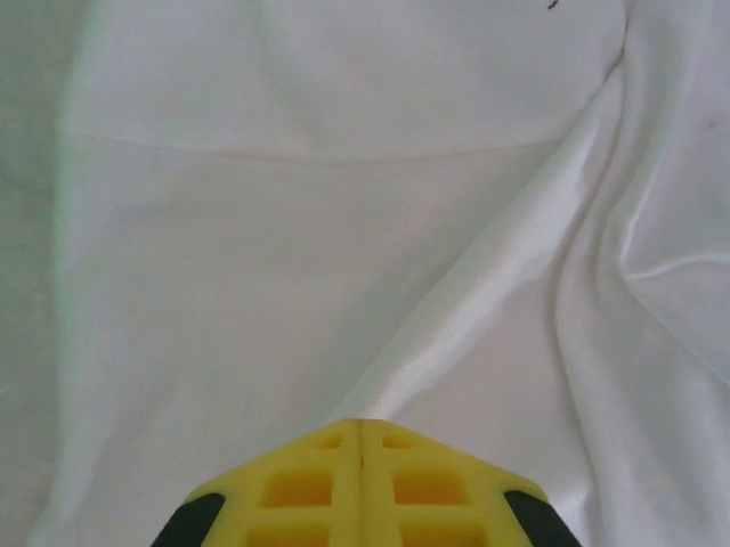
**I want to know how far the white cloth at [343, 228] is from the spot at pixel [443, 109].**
44 mm.

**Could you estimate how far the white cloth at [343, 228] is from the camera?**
132 mm.

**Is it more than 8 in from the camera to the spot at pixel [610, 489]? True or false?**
False.

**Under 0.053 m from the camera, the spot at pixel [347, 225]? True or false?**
False.

